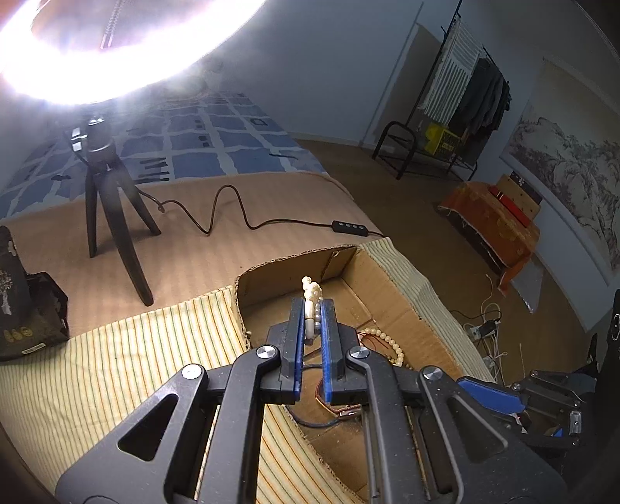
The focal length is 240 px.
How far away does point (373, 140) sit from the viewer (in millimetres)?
1990

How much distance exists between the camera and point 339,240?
1.332 ft

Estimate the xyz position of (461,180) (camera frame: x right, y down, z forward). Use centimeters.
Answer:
(195.3, -83.8, 256.2)

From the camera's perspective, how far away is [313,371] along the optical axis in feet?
0.74

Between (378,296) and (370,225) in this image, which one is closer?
(378,296)

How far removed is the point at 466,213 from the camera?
4.308 feet

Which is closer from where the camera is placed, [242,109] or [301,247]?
[301,247]

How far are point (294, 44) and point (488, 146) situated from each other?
2.65 m

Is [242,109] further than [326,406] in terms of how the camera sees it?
Yes

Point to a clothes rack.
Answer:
(461, 101)

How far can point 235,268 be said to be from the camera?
30.0cm

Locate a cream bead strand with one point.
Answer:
(312, 301)

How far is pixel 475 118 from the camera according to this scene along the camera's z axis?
1.47 metres

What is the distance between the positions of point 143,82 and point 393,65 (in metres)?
2.05

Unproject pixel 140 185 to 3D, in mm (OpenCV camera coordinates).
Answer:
(-328, -114, 366)

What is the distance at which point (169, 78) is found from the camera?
61.5cm

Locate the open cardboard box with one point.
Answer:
[391,279]

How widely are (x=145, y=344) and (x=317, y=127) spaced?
71.74 inches

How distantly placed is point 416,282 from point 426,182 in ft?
6.06

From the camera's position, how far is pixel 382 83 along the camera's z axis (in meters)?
1.56
